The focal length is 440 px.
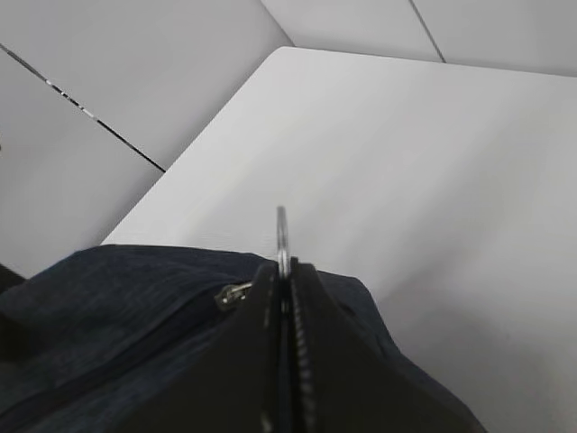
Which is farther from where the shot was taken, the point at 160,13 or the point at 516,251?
the point at 160,13

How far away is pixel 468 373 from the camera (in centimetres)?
26.5

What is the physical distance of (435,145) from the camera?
1.311 ft

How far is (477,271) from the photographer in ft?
0.993

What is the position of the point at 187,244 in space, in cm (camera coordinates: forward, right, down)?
(58.6, -13.7, 5.8)

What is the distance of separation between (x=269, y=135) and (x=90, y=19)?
1.036 ft

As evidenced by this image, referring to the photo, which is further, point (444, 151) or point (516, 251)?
point (444, 151)

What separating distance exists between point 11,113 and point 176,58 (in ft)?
0.844

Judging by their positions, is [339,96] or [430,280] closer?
[430,280]

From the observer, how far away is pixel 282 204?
0.497 m

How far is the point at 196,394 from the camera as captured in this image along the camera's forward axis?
2.51 inches

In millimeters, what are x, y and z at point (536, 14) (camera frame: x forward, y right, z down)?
(323, 178, -134)

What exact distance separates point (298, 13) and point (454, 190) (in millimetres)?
412

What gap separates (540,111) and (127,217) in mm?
657

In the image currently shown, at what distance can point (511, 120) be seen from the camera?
1.184ft

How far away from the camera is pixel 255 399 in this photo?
6.3 centimetres

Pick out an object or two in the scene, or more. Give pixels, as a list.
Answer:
- zipper slider (230, 292)

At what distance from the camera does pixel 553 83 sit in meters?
0.356
